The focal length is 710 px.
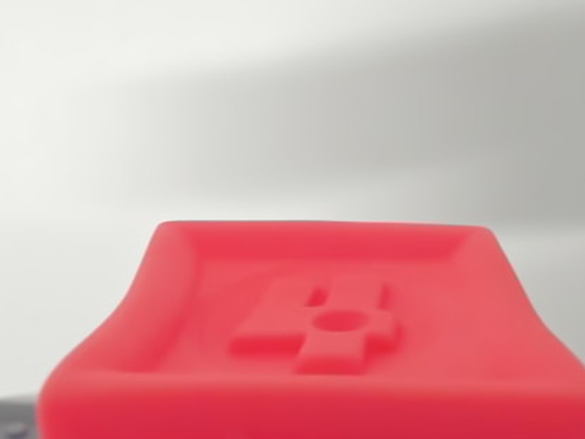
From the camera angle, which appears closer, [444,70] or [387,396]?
[387,396]

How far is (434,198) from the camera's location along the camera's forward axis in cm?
23.6

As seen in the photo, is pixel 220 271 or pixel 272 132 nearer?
pixel 220 271

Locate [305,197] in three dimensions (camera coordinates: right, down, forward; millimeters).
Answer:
(4, -8, 239)

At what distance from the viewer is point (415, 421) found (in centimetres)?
6.8

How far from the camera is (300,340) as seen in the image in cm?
7.7

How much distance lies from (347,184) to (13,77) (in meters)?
0.112

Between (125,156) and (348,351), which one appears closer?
(348,351)

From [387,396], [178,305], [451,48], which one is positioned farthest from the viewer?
[451,48]

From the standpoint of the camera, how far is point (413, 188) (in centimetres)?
23.6

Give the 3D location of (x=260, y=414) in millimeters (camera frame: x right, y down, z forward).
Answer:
(-3, 19, 69)

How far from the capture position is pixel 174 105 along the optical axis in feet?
0.767

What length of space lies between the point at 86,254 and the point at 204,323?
176mm

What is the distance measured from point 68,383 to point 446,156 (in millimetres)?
180

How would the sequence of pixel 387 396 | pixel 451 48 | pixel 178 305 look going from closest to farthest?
1. pixel 387 396
2. pixel 178 305
3. pixel 451 48

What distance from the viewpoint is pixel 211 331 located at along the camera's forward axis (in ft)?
0.270

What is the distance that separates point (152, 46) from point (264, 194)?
2.30 inches

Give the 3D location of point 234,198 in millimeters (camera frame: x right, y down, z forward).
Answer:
(-19, -7, 241)

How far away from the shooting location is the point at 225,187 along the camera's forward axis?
0.787ft

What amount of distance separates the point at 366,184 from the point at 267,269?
143 mm

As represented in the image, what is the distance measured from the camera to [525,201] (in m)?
0.234

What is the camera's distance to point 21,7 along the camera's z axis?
0.229 m

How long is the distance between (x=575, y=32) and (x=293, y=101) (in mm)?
91
